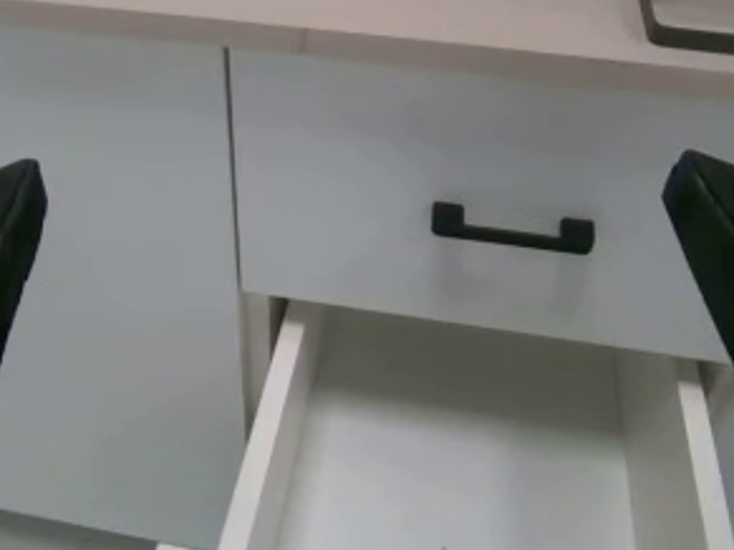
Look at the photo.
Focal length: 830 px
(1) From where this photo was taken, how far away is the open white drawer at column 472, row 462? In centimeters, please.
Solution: 74.6
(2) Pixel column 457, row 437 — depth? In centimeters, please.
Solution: 76.2
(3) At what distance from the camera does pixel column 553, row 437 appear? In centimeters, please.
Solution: 77.1
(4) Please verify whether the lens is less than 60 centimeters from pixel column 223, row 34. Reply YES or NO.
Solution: YES
